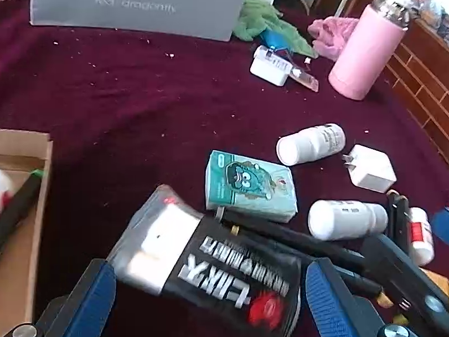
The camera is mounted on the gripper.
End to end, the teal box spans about 7.8 cm.
